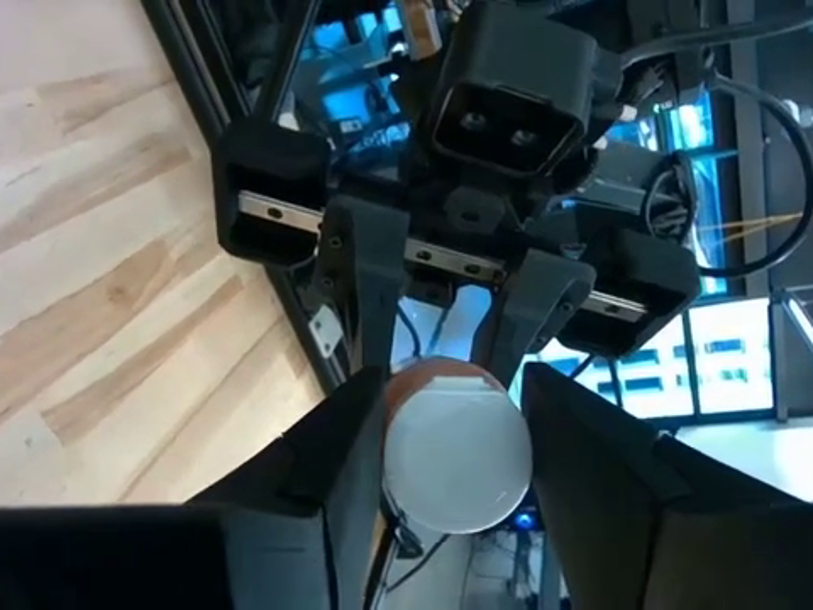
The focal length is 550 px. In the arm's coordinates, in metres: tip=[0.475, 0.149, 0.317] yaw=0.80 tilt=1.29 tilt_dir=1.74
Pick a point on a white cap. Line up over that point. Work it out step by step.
White cap: pixel (456, 444)
Spot straight below the gripper: left of the image
Error right in the image ≈ -0.012 m (measured parallel to the ground, though from here the point appears right of the landing spot)
Error up in the image ≈ -0.014 m
Image right, in the arm's axes = (cos(yaw), sin(yaw)) = (cos(0.80), sin(0.80)) = (0.697, 0.717)
Image up, in the arm's axes = (-sin(yaw), cos(yaw)) = (-0.717, 0.697)
Move = error right * image right + error up * image up = -0.012 * (0.697, 0.717) + (-0.014) * (-0.717, 0.697) = (0.002, -0.018) m
Target = tip + move = (0.475, 0.149) + (0.002, -0.018) = (0.477, 0.131) m
Length of the move = sqrt(0.002^2 + (-0.018)^2) = 0.018 m
Lined up to begin with (within 0.02 m)? 0.018 < 0.02, so yes
